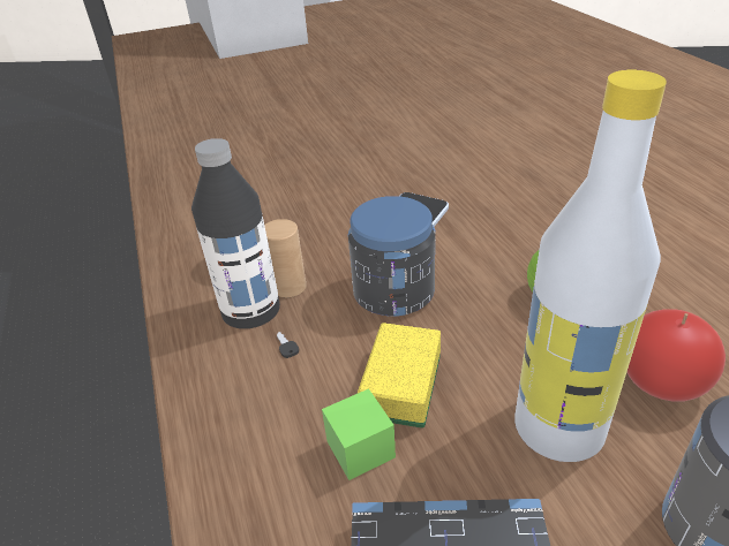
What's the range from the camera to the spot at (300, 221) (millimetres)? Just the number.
787
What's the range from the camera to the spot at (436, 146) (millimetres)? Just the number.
931
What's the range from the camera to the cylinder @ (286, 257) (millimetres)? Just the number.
633
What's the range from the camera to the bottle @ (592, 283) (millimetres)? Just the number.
371
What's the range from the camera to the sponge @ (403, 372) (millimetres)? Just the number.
523
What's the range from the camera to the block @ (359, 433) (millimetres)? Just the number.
466
